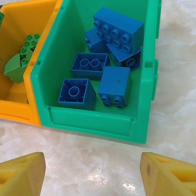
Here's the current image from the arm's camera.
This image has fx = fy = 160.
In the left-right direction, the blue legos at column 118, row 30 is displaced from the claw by 31 mm right.
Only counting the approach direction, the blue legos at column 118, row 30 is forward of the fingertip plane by 131 mm.
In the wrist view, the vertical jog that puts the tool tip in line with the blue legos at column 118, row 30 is 64 mm up.
